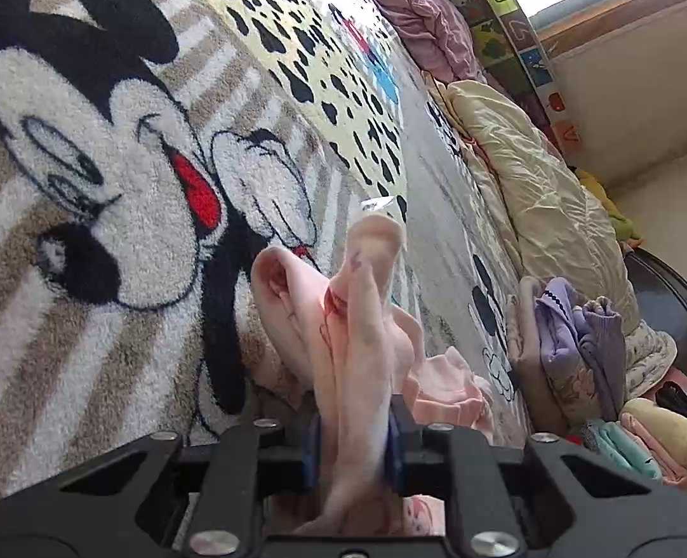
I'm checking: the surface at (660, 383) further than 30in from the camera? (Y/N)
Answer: Y
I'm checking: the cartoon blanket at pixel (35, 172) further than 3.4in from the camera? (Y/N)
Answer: Y
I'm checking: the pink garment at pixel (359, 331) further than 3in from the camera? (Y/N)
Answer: Y
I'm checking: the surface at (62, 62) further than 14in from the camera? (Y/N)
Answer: N
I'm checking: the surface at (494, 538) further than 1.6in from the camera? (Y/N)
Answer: Y
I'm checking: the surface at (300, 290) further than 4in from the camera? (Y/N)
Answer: Y
